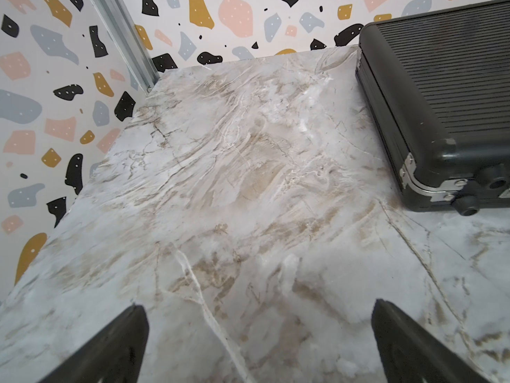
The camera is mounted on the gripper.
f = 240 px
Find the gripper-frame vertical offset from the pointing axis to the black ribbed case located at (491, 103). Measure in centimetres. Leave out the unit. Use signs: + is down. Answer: -6.2
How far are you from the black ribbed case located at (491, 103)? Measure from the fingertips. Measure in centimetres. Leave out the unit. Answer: 19.0
